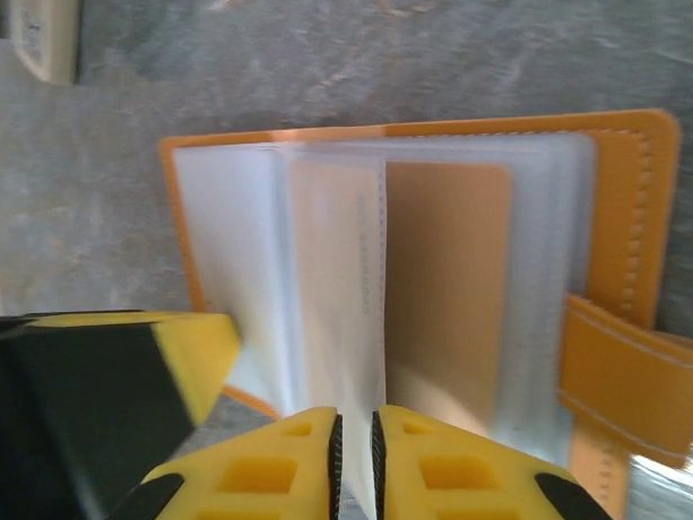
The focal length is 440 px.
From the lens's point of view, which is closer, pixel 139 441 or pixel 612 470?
pixel 612 470

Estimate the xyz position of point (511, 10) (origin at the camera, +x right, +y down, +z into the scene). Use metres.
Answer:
(0.034, -0.051, 0.089)

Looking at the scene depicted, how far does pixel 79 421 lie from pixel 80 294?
0.622ft

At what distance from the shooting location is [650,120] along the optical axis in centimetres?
7.6

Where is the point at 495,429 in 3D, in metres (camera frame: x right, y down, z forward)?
(0.036, 0.040, 0.104)

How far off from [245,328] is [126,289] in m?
0.109

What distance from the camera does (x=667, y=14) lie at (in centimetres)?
7.4

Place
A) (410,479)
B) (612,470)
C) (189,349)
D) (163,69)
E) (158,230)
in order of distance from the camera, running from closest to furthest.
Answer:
(410,479) → (612,470) → (189,349) → (163,69) → (158,230)

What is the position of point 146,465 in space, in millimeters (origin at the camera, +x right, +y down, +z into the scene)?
(-58, 59, 128)

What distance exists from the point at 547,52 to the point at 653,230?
40 mm

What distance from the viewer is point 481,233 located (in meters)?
0.095

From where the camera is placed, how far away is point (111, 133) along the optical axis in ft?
0.685

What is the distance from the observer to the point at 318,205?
0.124 meters

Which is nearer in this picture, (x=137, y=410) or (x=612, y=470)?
(x=612, y=470)

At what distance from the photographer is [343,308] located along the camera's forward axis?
12.3cm

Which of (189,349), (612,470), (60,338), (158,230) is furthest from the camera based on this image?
(158,230)

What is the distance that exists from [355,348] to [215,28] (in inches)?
4.49

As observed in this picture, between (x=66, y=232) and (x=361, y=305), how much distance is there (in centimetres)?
23.7

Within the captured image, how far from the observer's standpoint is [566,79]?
8.5 centimetres

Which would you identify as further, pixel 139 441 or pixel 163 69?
pixel 163 69

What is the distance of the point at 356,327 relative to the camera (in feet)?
0.393

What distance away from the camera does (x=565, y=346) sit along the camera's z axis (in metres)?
0.089

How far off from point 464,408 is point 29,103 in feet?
0.974
